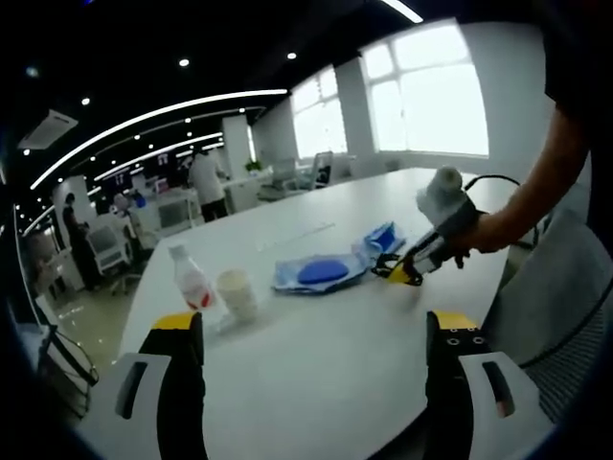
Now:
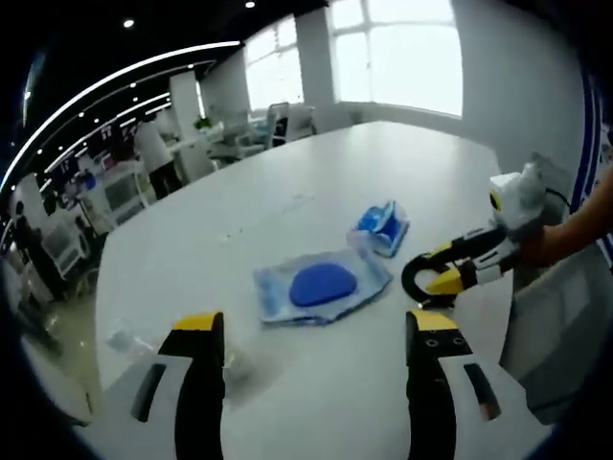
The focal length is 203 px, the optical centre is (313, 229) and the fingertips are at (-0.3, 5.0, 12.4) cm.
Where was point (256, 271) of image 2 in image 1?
[277, 262]
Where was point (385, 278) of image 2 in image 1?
[366, 267]
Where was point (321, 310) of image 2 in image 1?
[317, 285]
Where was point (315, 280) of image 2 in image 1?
[318, 268]
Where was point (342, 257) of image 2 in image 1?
[342, 257]
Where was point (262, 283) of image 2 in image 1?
[280, 267]
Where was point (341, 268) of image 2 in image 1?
[339, 263]
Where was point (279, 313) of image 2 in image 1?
[287, 284]
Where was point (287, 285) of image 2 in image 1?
[298, 270]
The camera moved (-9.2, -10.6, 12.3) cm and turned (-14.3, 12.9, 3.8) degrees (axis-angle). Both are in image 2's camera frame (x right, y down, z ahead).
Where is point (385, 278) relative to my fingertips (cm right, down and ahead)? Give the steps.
In image 1: (366, 267)
Lens distortion: small
With the camera's turn undone = (366, 267) rotated by (14.3, -12.9, -3.8) degrees = (319, 213)
Disparity in x = 319 − 385 = -66 px
Pixels from centre = 319 − 313 = 6 px
Depth = (focal length × move right − pixels from centre × move ahead) / disparity = (203 × (-9.2) − 6 × 12.3) / (-66) = (-1867.6 − 73.8) / (-66) = -1941.4 / (-66) = 29.4 cm
Right of the camera ≈ 11.1 cm
Down from the camera ≈ 7.5 cm
From the fingertips = (right, down, depth) − fingertips = (11.1, 7.5, 29.4) − (-0.3, 5.0, 12.4) = (11.4, 2.5, 17.0) cm
If I closed now, would that point be between the fingertips? no
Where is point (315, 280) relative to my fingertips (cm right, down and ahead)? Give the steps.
In image 1: (318, 268)
Lens distortion: small
With the camera's turn undone = (318, 268) rotated by (14.3, -12.9, -3.8) degrees = (273, 218)
Disparity in y = 218 − 280 = -62 px
Pixels from centre = 218 − 229 = -11 px
Depth = (focal length × move down − pixels from centre × move ahead) / disparity = (203 × (-10.6) − (-11) × 12.3) / (-62) = (-2151.8 − (-135.3)) / (-62) = -2016.5 / (-62) = 32.5 cm
Right of the camera = (x − centre x) × depth / focal length = (315 − 313) × 32.5 / 203 = 0.3 cm
Down from the camera = (y − centre y) × depth / focal length = (280 − 229) × 32.5 / 203 = 8.2 cm
From the fingertips = (right, down, depth) − fingertips = (0.3, 8.2, 32.5) − (-0.3, 5.0, 12.4) = (0.6, 3.2, 20.1) cm
If I closed now, would that point be between the fingertips? no
